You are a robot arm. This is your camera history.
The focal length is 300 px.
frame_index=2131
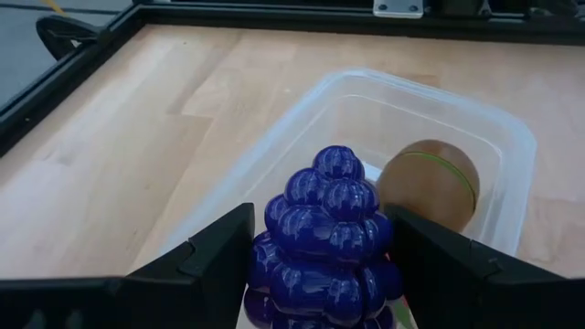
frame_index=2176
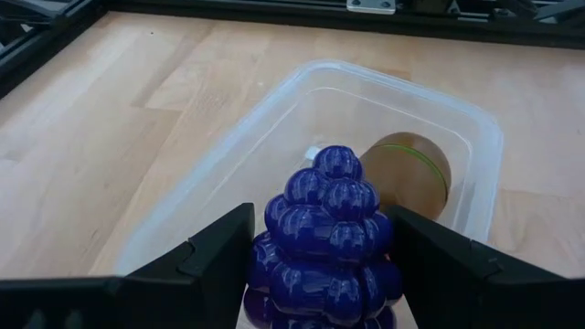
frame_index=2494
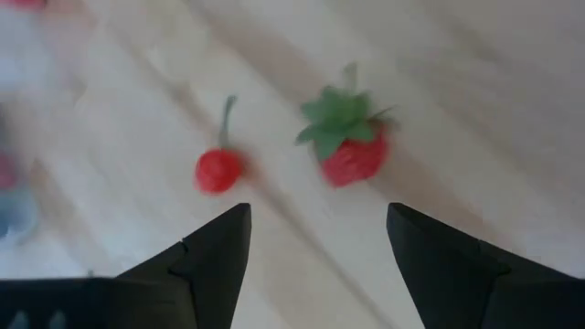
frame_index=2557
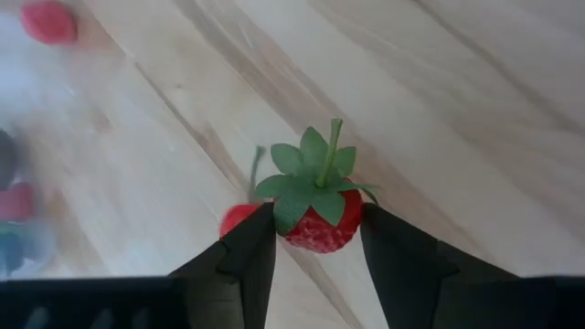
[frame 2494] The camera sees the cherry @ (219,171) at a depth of 6.1 inches.
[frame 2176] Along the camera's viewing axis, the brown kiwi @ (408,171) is 5.8 inches out.
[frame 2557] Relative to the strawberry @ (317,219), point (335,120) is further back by 1.1 inches.
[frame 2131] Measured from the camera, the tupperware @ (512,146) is 6.1 inches away.
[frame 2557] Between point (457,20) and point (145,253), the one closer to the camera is point (457,20).
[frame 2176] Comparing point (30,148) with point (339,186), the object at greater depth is point (30,148).
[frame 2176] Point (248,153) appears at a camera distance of 6.5 inches.
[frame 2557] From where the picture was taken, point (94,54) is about 8.2 inches away.
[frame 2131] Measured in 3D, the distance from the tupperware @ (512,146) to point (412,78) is 5.6 inches.
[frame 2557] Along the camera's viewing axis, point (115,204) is 8.5 inches out.
